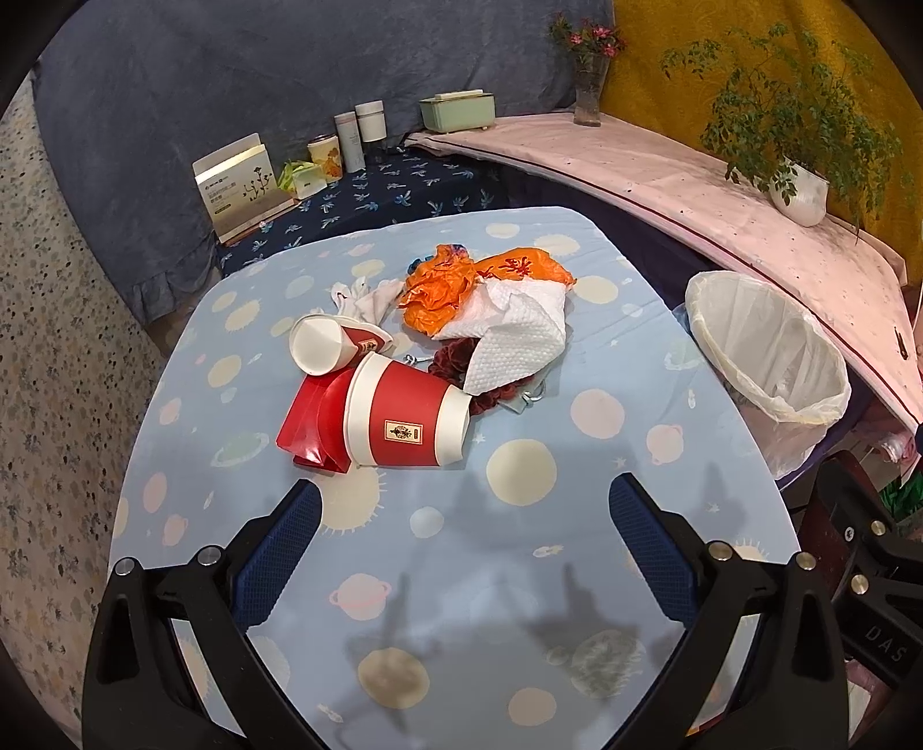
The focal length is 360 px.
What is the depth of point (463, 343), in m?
0.293
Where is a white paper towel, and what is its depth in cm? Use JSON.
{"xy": [517, 318], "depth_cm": 24.1}
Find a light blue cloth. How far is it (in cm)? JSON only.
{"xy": [491, 566], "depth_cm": 21.2}
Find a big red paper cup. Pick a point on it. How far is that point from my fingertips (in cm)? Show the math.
Where the fingertips would meet: pixel (462, 467), depth ~ 13.1 cm
Big red paper cup: pixel (405, 417), depth ~ 24.2 cm
Forward = object depth - fingertip depth = 24.2 - 13.1 = 11.1 cm
Right of the fingertips ~ -3.9 cm
Down from the fingertips ~ -0.5 cm
Straight-line distance = sqrt(forward**2 + right**2 + down**2) = sqrt(11.1**2 + (-3.9)**2 + (-0.5)**2) = 11.8 cm
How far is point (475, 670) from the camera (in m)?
0.165
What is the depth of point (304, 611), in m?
0.193
